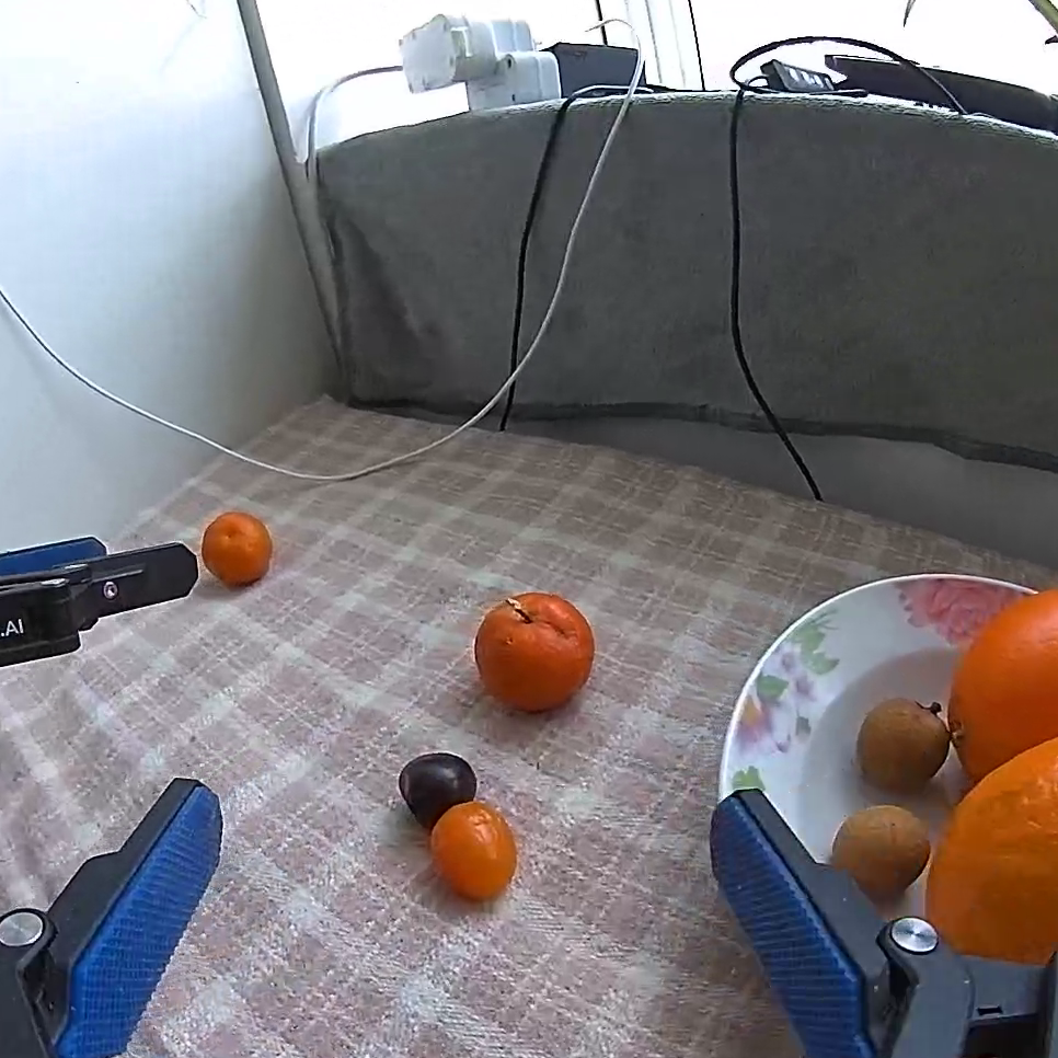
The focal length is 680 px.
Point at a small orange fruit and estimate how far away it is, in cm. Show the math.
Position in the image: (531, 645)
Opposite edges: (474, 652), (594, 652)
Size in the image = 594 − 474 = 120 px
Actual size ≈ 4.1 cm
Distance from the camera = focal length × actual size / size in the image = 680 × 4.1 / 120 = 23.2 cm
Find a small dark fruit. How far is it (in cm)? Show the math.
Position in the image: (434, 784)
Opposite edges: (406, 804), (467, 763)
Size in the image = √((467 − 406)² + (804 − 763)²) = 73 px
Actual size ≈ 2.3 cm
Distance from the camera = focal length × actual size / size in the image = 680 × 2.3 / 73 = 21.4 cm
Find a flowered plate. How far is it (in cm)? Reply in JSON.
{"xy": [878, 641], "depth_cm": 19.3}
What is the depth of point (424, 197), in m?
0.368
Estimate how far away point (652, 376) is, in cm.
35.5
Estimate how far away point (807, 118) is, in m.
0.214
